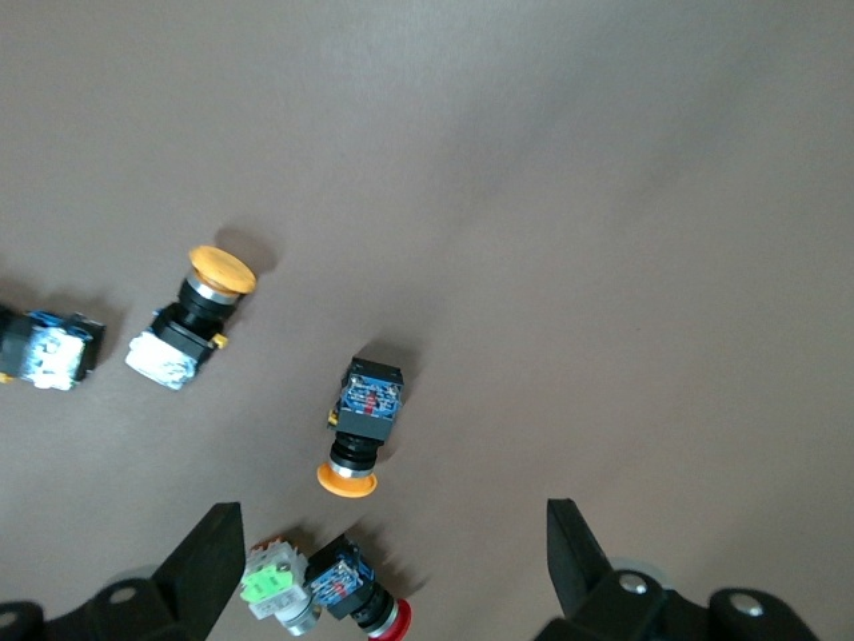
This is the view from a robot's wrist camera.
Need depth of the yellow button at column 220, row 270 from the camera. Give it in centimetres. Round it.
Answer: 28 centimetres.
Measure longest side of the yellow button at column 220, row 270. Give it in centimetres. Round it.
Answer: 4 centimetres.
